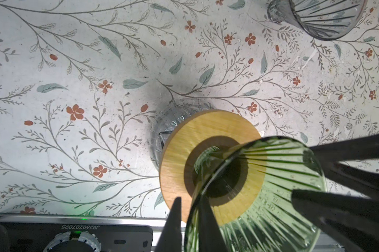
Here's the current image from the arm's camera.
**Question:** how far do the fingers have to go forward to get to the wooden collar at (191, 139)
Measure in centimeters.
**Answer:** 5.8 centimeters or so.

